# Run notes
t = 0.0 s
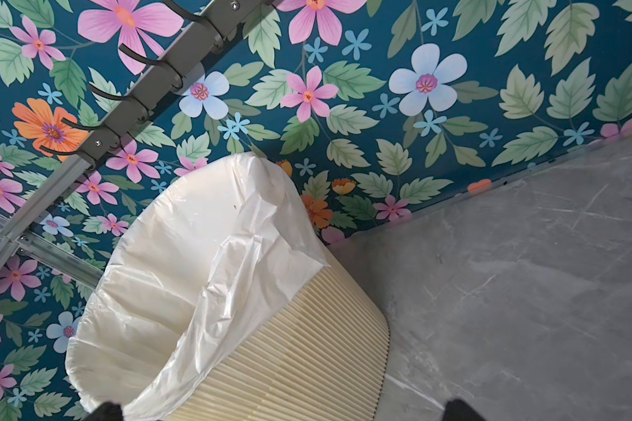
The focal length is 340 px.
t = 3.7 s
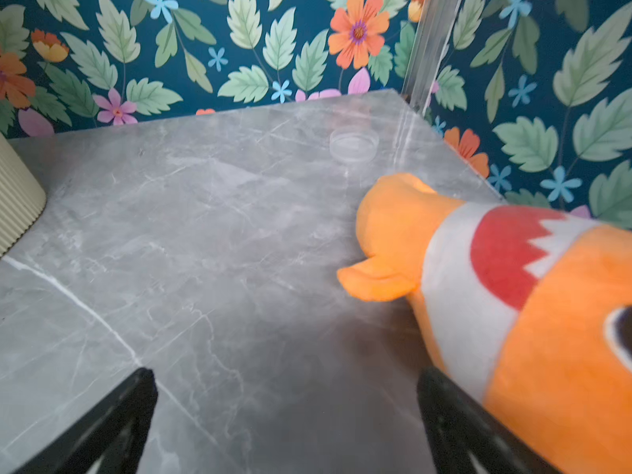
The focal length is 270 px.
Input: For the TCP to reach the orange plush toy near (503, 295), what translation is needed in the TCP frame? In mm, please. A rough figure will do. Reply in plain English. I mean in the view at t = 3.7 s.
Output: Shift 88 mm to the right, 19 mm up and 22 mm forward.
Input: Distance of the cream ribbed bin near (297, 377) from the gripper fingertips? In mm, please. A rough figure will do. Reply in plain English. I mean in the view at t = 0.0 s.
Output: Around 246 mm, I'd say.
